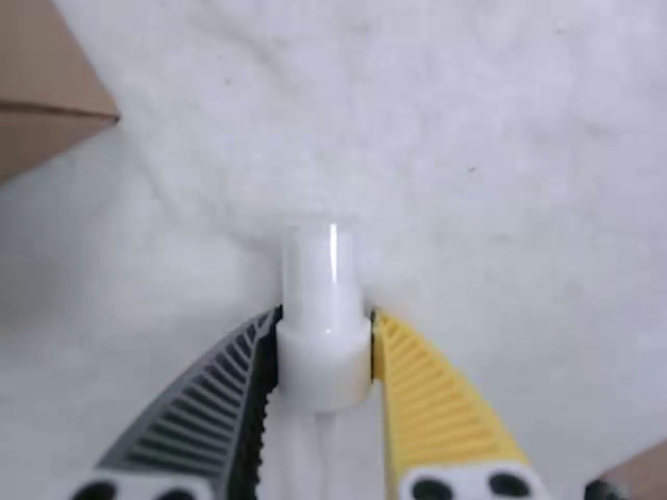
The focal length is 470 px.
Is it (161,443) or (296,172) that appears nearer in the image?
(161,443)

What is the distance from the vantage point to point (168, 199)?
147mm

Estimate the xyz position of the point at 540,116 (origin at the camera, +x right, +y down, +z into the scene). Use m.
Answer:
(0.060, -0.039, 0.138)

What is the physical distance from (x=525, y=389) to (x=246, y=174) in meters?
0.113

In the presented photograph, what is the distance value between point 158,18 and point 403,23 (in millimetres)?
70

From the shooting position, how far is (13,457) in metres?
0.166

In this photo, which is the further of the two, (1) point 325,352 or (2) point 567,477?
(2) point 567,477

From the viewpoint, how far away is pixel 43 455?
0.165 metres

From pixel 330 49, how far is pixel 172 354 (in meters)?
0.109

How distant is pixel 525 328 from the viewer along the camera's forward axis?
152 mm

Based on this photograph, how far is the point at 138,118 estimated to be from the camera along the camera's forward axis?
141 millimetres

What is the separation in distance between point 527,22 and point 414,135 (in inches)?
1.72

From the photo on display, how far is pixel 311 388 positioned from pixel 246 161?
0.069 meters

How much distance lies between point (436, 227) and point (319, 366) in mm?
58

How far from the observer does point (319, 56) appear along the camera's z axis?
13.5 cm

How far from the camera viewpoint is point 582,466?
16.1 centimetres

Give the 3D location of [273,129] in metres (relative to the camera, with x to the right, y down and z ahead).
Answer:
(-0.019, -0.036, 0.139)

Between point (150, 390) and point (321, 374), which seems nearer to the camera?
point (321, 374)

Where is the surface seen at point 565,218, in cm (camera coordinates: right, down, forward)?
(7.0, -1.0, 14.4)

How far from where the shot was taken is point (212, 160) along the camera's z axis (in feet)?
0.465

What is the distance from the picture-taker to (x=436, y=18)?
13.3cm
